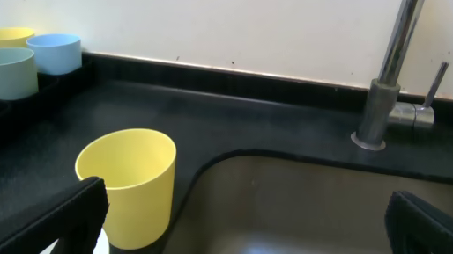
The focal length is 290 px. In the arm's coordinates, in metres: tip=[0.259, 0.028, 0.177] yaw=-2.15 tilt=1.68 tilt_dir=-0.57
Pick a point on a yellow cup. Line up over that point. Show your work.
Yellow cup: pixel (129, 156)
Spot straight below the gripper: below the picture
Error right in the picture ≈ -0.109 m
Error up in the picture ≈ 0.119 m
Picture right, in the arm's axes = (cos(yaw), sin(yaw)) = (cos(-2.15), sin(-2.15)) = (-0.547, -0.837)
Picture up, in the arm's axes = (-sin(yaw), cos(yaw)) = (0.837, -0.547)
Move = error right * picture right + error up * picture up = -0.109 * (-0.547, -0.837) + 0.119 * (0.837, -0.547) = (0.159, 0.026) m
New position = tip + move = (0.259, 0.028) + (0.159, 0.026) = (0.418, 0.054) m
Length of the move = sqrt(0.159^2 + 0.026^2) = 0.161 m
Lined up already (within 0.02 m)? 0.161 >= 0.02, so no
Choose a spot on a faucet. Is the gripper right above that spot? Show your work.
Faucet: pixel (385, 112)
Spot straight below the gripper: below the picture
Error right in the picture ≈ 0.158 m
Error up in the picture ≈ 0.241 m
Picture right, in the arm's axes = (cos(yaw), sin(yaw)) = (cos(-2.15), sin(-2.15)) = (-0.547, -0.837)
Picture up, in the arm's axes = (-sin(yaw), cos(yaw)) = (0.837, -0.547)
Move = error right * picture right + error up * picture up = 0.158 * (-0.547, -0.837) + 0.241 * (0.837, -0.547) = (0.115, -0.264) m
New position = tip + move = (0.259, 0.028) + (0.115, -0.264) = (0.374, -0.236) m
Length of the move = sqrt(0.115^2 + (-0.264)^2) = 0.288 m
Lined up (within 0.02 m)? 0.288 >= 0.02, so no
